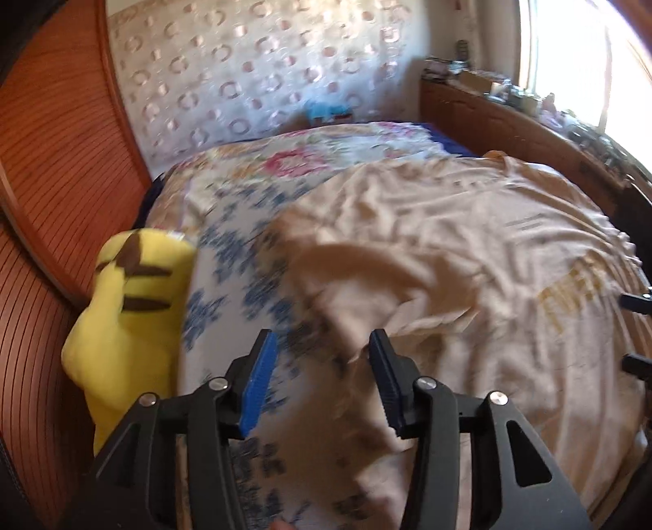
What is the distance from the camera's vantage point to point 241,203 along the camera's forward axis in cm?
28.1

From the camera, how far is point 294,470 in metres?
0.11

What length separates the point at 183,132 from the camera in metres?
1.48

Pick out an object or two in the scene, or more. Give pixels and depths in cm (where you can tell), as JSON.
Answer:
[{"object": "yellow plush toy", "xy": [130, 318], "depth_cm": 27.7}, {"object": "blue-flowered bedspread", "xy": [227, 261], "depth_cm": 22.0}, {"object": "ribbed wooden panel", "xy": [52, 196]}, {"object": "beige sleeve", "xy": [366, 285], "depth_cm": 17.9}, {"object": "beige T-shirt", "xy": [468, 253], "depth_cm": 19.5}]

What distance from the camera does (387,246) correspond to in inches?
7.87

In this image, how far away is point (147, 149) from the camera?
144.7 cm

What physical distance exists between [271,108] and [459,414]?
2.03m

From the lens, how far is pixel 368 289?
0.18 meters

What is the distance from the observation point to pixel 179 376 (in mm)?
149

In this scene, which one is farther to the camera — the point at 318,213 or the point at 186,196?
the point at 186,196

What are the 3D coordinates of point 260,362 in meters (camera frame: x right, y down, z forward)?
(-0.024, 0.035, 0.090)

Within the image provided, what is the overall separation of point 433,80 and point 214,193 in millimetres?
1965

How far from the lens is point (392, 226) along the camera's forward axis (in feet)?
0.73

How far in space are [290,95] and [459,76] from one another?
51.15 inches

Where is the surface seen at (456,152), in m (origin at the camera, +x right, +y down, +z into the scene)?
(0.633, -0.568, 0.980)

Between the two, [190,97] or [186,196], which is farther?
[190,97]

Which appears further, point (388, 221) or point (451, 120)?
point (451, 120)

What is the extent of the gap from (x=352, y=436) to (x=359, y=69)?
2151mm
